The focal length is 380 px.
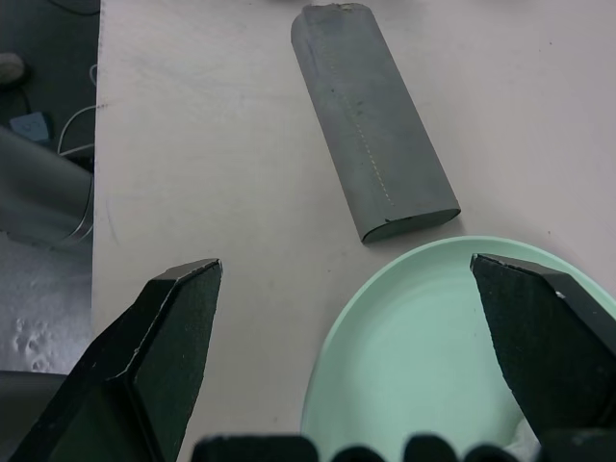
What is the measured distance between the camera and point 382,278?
0.17 meters

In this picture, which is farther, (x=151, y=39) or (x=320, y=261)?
(x=151, y=39)

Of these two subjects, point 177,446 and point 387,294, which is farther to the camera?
point 387,294

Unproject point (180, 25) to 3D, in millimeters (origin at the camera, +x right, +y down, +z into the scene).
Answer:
(-75, -126, 232)

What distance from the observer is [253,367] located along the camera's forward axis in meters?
0.17

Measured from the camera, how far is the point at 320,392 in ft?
0.53

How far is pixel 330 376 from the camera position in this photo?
0.17 meters

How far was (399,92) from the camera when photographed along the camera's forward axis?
8.38 inches

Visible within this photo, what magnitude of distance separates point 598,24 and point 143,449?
0.40 m

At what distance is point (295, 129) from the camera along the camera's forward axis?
219 millimetres

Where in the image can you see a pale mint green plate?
(423, 356)

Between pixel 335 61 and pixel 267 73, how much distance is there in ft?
0.14

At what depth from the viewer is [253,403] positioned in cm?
16.7

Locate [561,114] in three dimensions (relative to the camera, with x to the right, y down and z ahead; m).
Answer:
(0.177, -0.079, 0.256)

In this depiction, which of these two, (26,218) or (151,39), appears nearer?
(151,39)

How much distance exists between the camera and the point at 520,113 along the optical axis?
0.25 m

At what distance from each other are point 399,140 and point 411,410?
13.3 cm
